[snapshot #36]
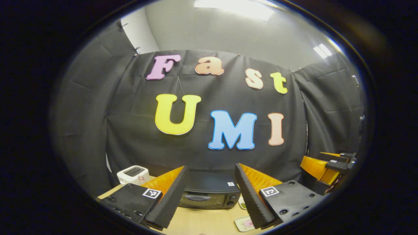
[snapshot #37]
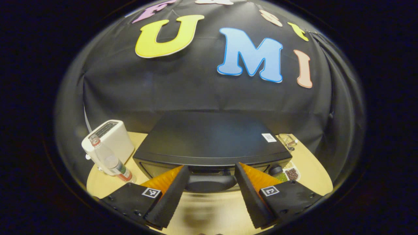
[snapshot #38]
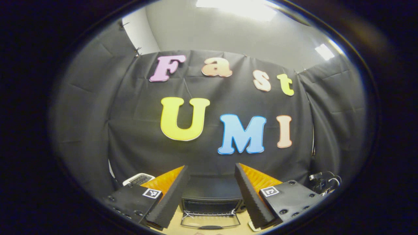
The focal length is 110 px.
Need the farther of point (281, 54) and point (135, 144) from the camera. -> point (281, 54)
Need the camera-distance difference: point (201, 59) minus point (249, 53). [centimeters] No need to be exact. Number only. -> -95
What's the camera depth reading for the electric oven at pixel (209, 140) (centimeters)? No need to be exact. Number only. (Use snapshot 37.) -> 21
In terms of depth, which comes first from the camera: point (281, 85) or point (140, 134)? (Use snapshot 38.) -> point (140, 134)
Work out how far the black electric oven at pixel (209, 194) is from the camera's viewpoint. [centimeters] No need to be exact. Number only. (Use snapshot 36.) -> 35
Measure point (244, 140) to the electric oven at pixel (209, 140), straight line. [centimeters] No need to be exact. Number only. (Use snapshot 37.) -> 8
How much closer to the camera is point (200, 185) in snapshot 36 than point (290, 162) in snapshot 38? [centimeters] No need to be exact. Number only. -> 26
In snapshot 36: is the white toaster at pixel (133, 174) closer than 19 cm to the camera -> Nope
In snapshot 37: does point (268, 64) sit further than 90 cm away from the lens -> Nope
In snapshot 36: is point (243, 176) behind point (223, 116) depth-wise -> Nope
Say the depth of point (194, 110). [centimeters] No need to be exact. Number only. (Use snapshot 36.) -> 75
